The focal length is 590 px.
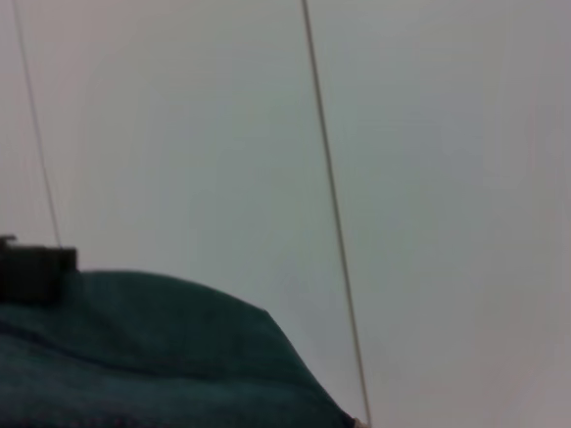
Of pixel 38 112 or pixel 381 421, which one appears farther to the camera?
pixel 38 112

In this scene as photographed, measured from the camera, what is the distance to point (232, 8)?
0.47 metres

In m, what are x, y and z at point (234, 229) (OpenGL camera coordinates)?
(-0.043, -0.013, -0.506)

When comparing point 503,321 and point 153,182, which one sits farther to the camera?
point 153,182

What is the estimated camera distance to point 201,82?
19.72 inches

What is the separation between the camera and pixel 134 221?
57.0 cm

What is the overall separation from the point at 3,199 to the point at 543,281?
1.865 feet

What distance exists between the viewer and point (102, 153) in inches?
22.79

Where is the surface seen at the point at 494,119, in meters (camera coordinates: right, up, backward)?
(0.131, 0.059, -0.373)

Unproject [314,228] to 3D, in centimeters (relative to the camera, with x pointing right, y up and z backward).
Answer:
(2.3, -1.1, -46.1)

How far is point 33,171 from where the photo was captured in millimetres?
639

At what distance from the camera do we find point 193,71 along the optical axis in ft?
1.65

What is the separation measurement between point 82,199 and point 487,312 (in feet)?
1.33

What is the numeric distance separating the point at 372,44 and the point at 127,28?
23.9cm

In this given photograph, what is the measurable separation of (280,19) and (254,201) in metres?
0.14

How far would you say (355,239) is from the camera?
1.452ft

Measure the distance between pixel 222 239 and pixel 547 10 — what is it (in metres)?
0.30

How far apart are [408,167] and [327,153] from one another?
66mm

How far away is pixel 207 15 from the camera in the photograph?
487mm

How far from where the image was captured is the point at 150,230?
1.837 feet

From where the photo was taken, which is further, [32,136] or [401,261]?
[32,136]
